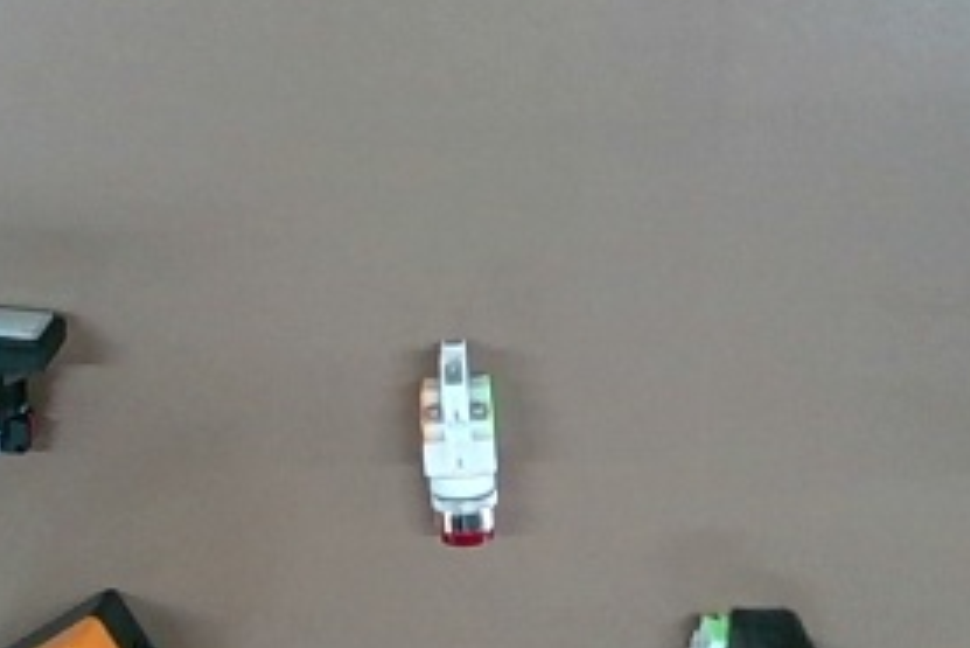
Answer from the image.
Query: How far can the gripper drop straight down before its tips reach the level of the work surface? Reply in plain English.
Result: To bring its tips level with the work surface, the hand must descend 42 cm.
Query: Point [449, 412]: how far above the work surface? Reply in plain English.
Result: Measured up from the work surface, point [449, 412] is at 3 cm.
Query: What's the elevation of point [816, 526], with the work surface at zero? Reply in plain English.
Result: Measured up from the work surface, point [816, 526] is at 0 cm.
